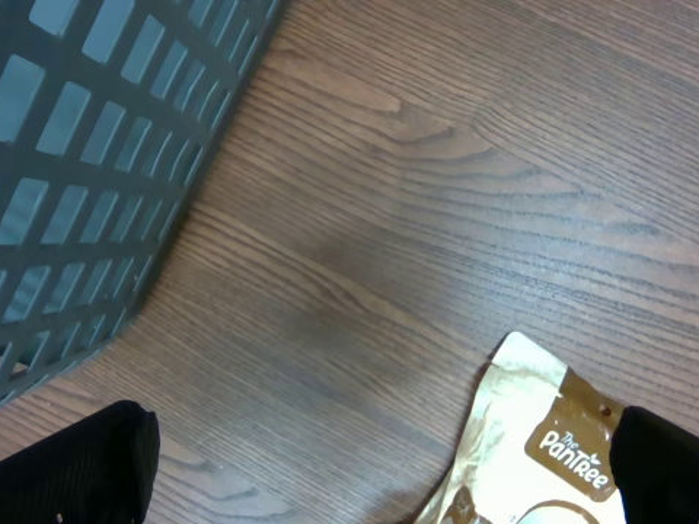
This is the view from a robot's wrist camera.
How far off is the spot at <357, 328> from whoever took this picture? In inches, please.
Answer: 12.7 inches from the camera.
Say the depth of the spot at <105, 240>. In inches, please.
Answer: I'd estimate 9.5 inches.
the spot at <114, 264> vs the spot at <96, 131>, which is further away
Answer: I'd go with the spot at <114, 264>.
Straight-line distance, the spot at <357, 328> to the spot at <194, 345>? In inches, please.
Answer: It's about 4.6 inches.
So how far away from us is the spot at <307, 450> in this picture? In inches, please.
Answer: Depth: 13.0 inches.
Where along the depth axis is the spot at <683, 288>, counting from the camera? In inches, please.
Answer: It's 11.5 inches away.
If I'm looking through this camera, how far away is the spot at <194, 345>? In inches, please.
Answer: I'd say 13.4 inches.
